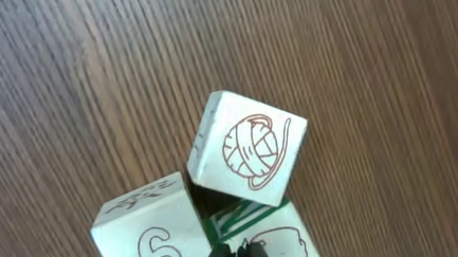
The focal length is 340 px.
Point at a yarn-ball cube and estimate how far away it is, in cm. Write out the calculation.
Position in the image: (245, 154)
Edges: (229, 194), (261, 103)
Size in pixels = sqrt((261 - 229)^2 + (194 - 103)^2) = 96 px
Actual size: about 3.0 cm
Depth = focal length * actual size / size in pixels = 340 * 3.0 / 96 = 10.6 cm
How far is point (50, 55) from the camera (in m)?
0.118
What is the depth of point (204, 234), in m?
0.106
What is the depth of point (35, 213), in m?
0.122
